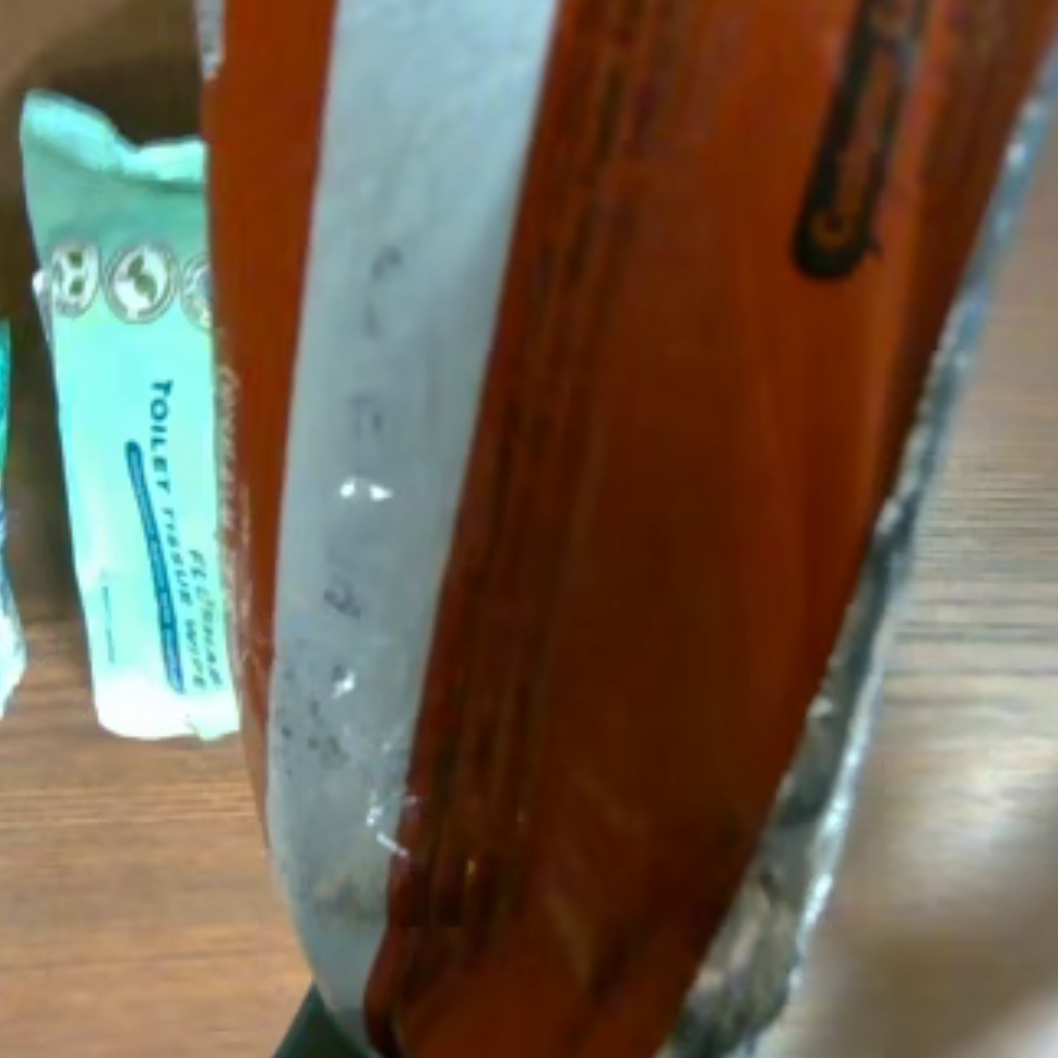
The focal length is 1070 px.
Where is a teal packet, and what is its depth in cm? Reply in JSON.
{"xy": [119, 224], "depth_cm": 17.9}
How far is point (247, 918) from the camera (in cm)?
27.2
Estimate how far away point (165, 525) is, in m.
0.183
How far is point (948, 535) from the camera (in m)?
0.265
